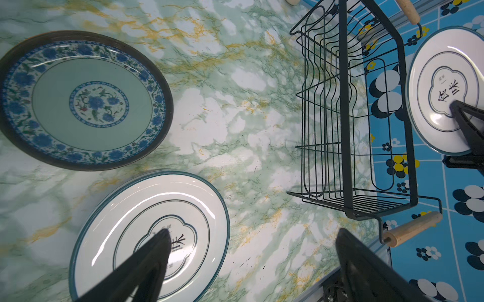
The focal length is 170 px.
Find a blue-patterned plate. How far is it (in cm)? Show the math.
Pixel: (84, 99)
Opposite edges: (86, 32), (86, 170)
Size in the image = 170 − 32 = 138 px
True size ≈ 14.9 cm
Depth = focal length × true size ÷ size in the image = 170 × 14.9 ÷ 138 = 18.4 cm
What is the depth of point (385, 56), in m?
0.673
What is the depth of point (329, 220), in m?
0.476
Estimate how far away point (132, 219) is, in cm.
22.3
